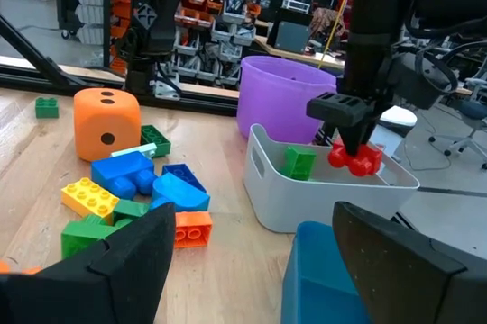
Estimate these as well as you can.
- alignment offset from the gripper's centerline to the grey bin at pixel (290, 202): 6.0 cm to the right and 9.3 cm down
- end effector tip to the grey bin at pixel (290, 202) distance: 21.5 cm
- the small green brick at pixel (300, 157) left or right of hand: right
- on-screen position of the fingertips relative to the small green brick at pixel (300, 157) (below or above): below
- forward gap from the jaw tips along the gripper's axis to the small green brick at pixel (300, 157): 27.8 cm
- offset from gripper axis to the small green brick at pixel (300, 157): 9.1 cm to the right and 7.5 cm down
